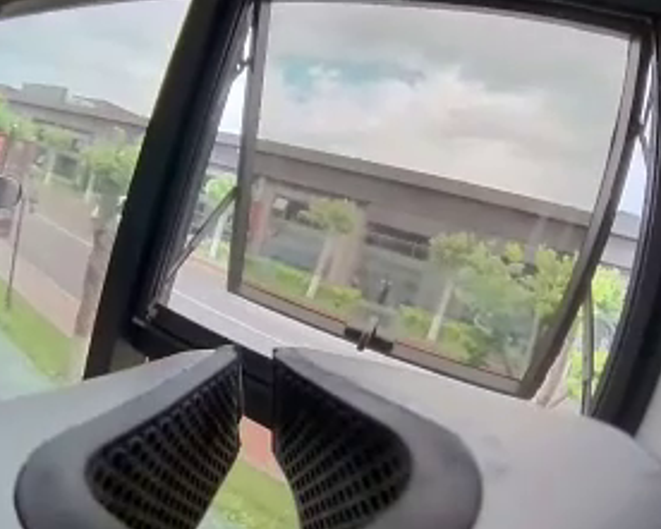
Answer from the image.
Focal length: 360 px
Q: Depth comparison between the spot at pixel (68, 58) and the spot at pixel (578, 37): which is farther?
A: the spot at pixel (68, 58)
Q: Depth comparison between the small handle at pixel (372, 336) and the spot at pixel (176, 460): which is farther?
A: the small handle at pixel (372, 336)
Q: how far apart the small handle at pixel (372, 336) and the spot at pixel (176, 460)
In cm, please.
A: 78.8 cm
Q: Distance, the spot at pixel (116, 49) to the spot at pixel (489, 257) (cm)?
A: 106.6 cm
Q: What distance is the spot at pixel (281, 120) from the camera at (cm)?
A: 74.3 cm
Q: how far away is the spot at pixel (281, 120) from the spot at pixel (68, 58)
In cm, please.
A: 78.2 cm
